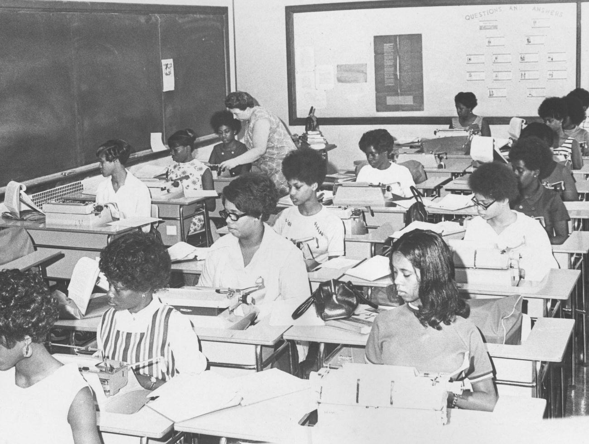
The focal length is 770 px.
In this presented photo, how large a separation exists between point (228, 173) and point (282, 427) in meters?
4.33

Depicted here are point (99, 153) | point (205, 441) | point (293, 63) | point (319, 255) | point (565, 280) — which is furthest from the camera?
point (293, 63)

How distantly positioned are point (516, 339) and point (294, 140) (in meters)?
5.38

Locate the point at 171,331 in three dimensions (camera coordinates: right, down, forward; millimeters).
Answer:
(-438, 389, 2740)

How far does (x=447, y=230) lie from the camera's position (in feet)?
14.7

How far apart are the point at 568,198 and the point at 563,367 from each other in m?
1.70

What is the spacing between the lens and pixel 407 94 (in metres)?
8.62

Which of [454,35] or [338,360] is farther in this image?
[454,35]

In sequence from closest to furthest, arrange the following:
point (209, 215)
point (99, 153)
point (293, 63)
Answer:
point (99, 153) < point (209, 215) < point (293, 63)

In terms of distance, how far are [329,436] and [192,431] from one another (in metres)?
0.50

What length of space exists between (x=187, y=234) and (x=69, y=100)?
4.72ft

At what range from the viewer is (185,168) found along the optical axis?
6.25 m

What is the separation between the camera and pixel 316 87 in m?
8.96

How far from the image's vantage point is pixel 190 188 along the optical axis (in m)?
6.16

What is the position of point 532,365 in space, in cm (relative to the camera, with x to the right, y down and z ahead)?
(85, 51, 275)

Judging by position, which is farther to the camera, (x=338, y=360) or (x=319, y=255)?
(x=319, y=255)

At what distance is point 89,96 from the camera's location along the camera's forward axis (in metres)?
6.32

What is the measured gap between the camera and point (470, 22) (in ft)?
27.1

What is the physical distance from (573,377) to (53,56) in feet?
14.1

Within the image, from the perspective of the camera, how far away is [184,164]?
20.6ft

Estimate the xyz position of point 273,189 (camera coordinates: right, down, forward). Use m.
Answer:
(-0.10, -0.15, 3.61)

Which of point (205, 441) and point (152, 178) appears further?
point (152, 178)

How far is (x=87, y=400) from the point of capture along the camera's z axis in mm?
2111
